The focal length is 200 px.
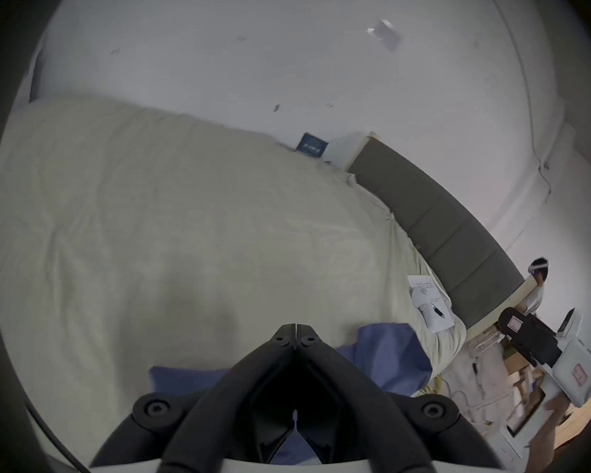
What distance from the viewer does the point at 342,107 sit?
1024 millimetres

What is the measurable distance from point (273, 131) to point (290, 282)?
994 mm

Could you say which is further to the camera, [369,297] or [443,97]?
[443,97]

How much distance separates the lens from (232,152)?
564mm

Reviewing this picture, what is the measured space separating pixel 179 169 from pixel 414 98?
4.855 ft

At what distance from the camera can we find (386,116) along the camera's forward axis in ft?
3.615

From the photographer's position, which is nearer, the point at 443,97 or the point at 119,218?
the point at 119,218

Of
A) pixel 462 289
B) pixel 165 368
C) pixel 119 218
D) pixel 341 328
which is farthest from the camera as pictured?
pixel 462 289

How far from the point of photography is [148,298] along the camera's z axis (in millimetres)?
191

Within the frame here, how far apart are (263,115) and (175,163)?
0.774 m

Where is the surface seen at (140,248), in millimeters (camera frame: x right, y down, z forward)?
(-212, 16, 224)

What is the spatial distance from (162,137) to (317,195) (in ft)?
1.648

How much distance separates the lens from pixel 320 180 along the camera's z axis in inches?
29.91

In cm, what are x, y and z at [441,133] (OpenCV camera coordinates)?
(120.1, -85.5, 123.2)

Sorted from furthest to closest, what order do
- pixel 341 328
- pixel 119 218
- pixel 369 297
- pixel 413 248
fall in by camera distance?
pixel 413 248 → pixel 369 297 → pixel 341 328 → pixel 119 218

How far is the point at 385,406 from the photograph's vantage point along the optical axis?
43 millimetres

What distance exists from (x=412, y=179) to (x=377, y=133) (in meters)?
0.519

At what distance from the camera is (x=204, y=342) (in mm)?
198

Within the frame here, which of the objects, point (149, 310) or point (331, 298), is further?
point (331, 298)

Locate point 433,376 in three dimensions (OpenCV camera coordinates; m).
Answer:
(0.350, 0.356, 0.349)

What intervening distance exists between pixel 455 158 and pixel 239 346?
2.139 metres

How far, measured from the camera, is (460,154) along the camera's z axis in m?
1.377

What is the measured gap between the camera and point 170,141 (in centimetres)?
43.5
